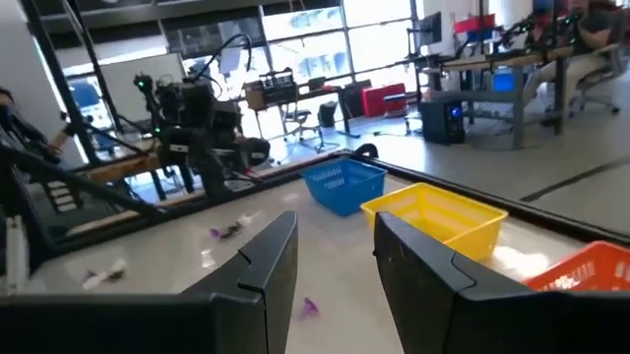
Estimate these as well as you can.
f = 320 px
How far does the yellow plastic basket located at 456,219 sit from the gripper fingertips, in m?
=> 0.371 meters.
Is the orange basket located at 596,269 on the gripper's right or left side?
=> Right.
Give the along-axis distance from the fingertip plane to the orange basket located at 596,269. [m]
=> 0.143 meters.
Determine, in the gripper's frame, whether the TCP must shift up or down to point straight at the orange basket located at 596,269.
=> Down.
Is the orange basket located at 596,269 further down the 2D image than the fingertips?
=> Yes.
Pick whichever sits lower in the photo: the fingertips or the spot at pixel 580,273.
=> The spot at pixel 580,273.
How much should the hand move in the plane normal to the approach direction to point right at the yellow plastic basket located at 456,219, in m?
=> Right 0.181 meters, down 0.150 meters.
